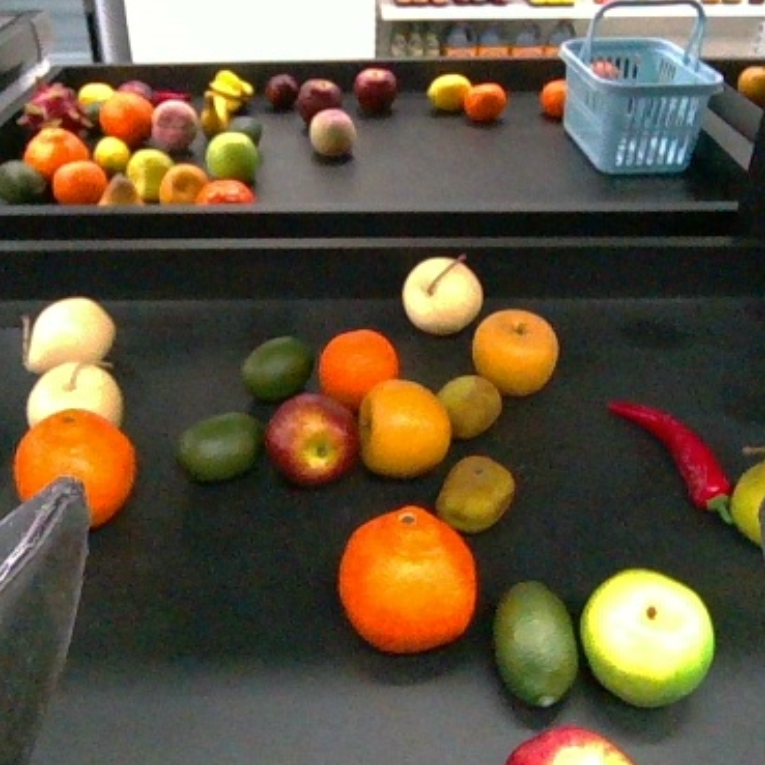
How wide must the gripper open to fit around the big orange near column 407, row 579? approx. 3.8 inches
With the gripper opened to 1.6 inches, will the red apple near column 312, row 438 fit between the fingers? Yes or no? no
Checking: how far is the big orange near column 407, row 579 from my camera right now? approx. 21.4 inches
